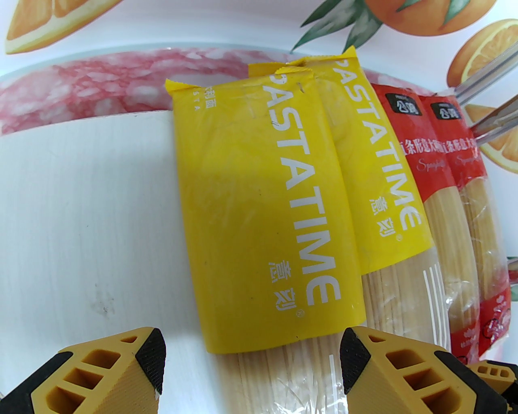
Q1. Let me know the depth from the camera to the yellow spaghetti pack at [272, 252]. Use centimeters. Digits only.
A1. 11.7

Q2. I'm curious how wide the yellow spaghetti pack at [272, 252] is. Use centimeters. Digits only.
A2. 8.1

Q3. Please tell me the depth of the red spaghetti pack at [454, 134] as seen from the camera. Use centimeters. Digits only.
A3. 19.5

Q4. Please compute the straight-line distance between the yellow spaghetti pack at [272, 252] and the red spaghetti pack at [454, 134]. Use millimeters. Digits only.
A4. 219

